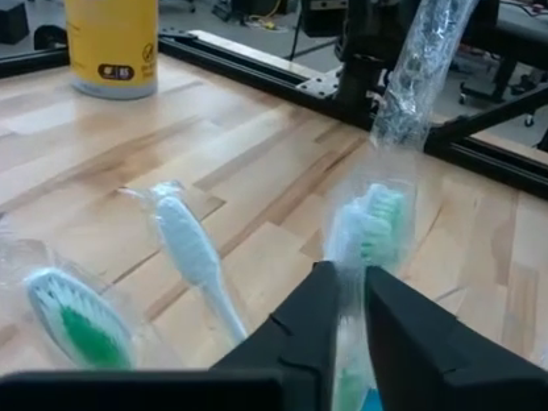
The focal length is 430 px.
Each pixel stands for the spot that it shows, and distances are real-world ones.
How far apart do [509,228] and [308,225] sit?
0.767 ft

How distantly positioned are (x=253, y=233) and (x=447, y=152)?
0.33m

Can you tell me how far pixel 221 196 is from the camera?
1.389 ft

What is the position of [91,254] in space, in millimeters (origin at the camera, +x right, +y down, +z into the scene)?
(-137, 37, 335)

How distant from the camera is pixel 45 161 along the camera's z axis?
0.43 meters

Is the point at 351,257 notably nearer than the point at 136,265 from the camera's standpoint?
Yes

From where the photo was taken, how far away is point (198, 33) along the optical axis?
0.85 meters

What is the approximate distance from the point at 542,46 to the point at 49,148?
0.83m

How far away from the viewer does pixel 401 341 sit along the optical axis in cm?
7.2

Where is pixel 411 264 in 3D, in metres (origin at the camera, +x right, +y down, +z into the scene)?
(0.126, 0.053, 0.379)

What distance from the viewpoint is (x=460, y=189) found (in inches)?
20.09

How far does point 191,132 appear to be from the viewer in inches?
20.61

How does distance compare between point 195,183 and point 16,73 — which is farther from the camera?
point 16,73

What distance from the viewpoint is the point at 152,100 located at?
1.900ft

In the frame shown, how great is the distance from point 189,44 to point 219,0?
4.28 m

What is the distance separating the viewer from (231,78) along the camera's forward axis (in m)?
0.69

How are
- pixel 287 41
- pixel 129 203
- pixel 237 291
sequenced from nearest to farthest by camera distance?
pixel 237 291 → pixel 129 203 → pixel 287 41
